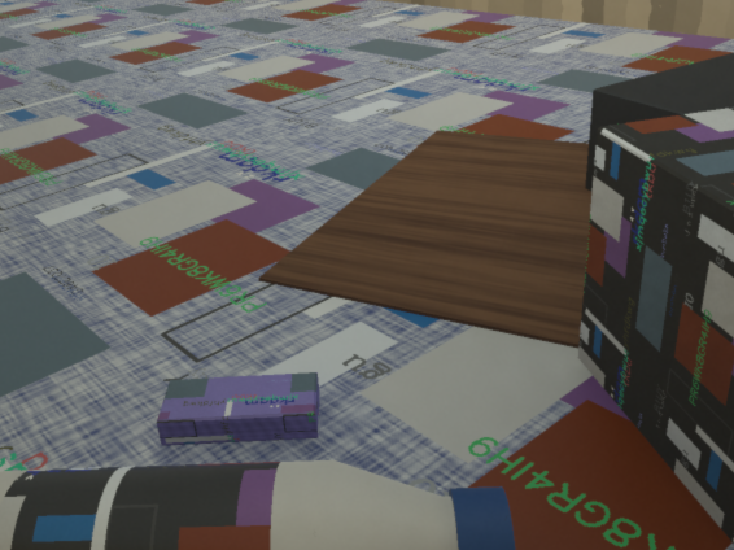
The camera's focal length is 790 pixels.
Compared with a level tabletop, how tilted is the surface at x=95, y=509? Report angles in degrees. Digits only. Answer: 13
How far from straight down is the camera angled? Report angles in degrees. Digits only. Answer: 61
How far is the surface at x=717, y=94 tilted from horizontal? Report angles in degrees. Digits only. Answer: 0
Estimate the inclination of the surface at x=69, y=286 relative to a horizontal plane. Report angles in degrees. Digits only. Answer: 0
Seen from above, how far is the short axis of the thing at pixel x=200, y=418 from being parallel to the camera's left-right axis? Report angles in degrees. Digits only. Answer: 90
